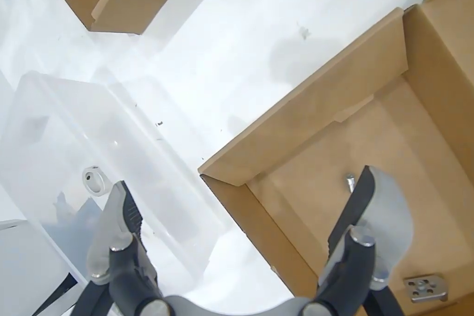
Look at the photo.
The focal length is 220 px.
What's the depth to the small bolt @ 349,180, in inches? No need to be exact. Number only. 10
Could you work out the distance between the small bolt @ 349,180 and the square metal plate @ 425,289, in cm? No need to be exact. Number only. 15
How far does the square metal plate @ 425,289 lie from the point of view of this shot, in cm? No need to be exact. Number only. 24
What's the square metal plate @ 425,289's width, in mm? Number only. 28
